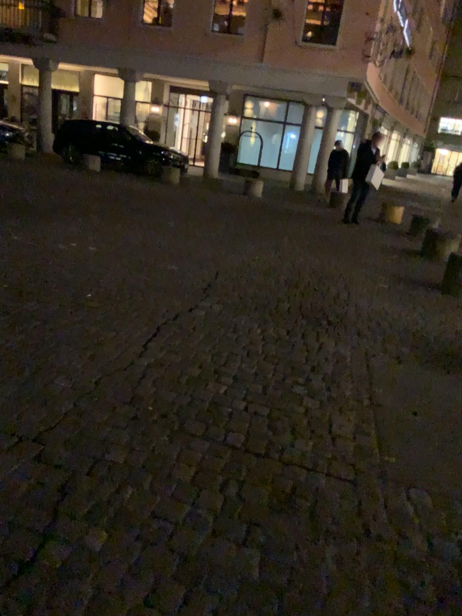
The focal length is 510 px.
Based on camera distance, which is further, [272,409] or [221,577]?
[272,409]

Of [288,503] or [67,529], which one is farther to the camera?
[288,503]

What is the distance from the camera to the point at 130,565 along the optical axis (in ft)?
4.75

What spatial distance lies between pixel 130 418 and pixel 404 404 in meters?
1.47

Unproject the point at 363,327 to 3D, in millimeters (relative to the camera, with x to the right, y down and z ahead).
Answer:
(1016, 198, 3869)

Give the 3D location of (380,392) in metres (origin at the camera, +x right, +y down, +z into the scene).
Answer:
(0.83, 0.51, 2.82)

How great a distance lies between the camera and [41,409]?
2.13m

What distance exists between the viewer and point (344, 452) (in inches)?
85.9

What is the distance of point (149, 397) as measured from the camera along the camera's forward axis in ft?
7.77

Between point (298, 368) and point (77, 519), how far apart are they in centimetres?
165

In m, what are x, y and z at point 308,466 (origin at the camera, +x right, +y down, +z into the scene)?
(0.31, 0.67, 2.04)

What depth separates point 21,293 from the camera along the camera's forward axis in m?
3.41

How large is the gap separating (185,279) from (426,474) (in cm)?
270

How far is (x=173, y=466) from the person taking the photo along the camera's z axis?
1.90 meters

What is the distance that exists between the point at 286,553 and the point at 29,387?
1345 millimetres

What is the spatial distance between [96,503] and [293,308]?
8.64 ft

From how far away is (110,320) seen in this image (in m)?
3.21

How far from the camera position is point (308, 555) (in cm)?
159

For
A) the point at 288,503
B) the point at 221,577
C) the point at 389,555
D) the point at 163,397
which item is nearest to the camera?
the point at 221,577

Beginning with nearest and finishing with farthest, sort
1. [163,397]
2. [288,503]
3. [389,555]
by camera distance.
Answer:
[389,555] < [288,503] < [163,397]

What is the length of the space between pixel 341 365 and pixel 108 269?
7.16ft

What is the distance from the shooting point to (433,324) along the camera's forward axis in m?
4.22
